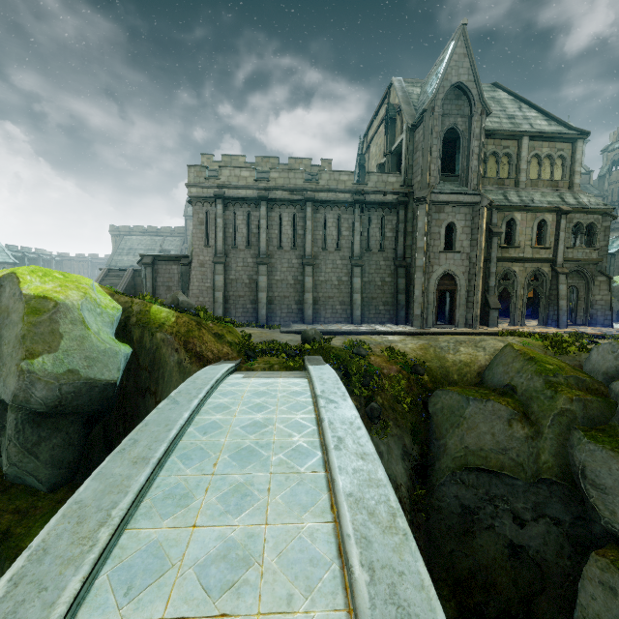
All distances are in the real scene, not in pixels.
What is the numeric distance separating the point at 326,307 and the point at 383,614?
20064 mm

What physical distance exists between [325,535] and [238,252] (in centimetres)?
2026

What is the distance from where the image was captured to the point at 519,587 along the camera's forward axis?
31.1ft

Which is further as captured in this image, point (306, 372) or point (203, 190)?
point (203, 190)

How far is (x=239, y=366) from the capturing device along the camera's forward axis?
1136 centimetres

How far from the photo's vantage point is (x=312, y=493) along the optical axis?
4215mm

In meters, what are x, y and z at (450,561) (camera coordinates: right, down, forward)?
(4.81, 8.61, 10.58)

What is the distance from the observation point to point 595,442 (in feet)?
28.3

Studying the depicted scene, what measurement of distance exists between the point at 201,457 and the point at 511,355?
42.3ft

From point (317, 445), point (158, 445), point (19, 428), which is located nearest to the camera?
point (158, 445)

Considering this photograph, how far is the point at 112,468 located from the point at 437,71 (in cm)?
2747

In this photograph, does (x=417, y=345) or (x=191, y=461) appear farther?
(x=417, y=345)

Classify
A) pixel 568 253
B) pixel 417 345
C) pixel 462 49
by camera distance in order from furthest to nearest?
1. pixel 568 253
2. pixel 462 49
3. pixel 417 345

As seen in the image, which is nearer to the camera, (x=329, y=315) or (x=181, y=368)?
(x=181, y=368)

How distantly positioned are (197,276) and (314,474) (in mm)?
19591

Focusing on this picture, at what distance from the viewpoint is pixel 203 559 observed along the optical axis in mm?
3281

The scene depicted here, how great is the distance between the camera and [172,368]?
10703mm

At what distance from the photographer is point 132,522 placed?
369 cm

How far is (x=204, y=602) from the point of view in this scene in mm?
2900

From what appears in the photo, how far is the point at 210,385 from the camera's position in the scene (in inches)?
287

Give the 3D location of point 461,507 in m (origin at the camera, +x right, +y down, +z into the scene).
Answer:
(5.41, 7.02, 10.98)

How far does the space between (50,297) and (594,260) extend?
3087 centimetres

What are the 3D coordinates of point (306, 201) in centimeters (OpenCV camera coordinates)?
(-24, -753, 2162)
